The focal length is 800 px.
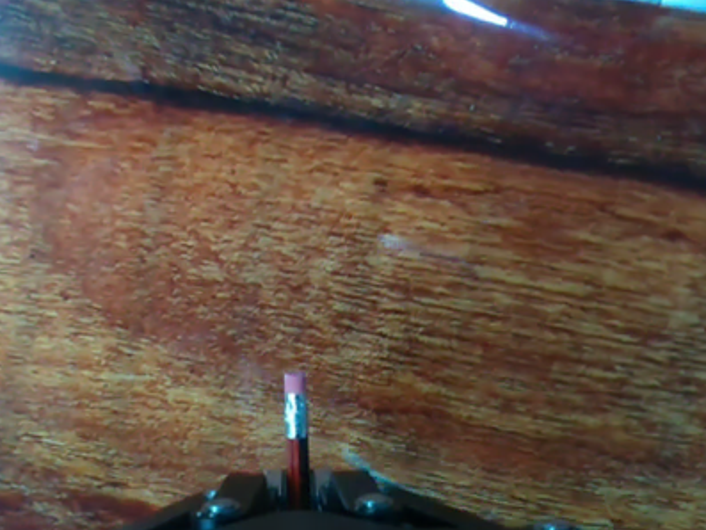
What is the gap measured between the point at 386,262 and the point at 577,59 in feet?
0.32

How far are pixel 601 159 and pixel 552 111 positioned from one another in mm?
24

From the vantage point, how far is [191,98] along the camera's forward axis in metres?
0.29

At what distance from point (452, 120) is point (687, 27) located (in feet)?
0.28

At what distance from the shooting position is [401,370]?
295mm

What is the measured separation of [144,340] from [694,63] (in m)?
0.22

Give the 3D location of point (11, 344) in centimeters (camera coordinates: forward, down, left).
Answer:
(29.7, 3.0, 12.8)

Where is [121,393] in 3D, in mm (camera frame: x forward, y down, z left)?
(297, 48, 87)

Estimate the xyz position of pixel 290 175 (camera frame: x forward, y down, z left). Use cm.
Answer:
(29.2, -3.3, 2.3)

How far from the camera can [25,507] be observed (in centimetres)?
29.9

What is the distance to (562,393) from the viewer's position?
0.29m

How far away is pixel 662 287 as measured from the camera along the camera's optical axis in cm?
29.2

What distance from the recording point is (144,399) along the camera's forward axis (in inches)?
11.69

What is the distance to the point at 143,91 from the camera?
291 millimetres

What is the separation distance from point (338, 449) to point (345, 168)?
0.10 metres

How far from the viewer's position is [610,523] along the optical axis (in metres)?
0.30

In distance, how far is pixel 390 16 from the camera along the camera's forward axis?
289 mm

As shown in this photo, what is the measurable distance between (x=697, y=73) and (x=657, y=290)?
7.7 centimetres
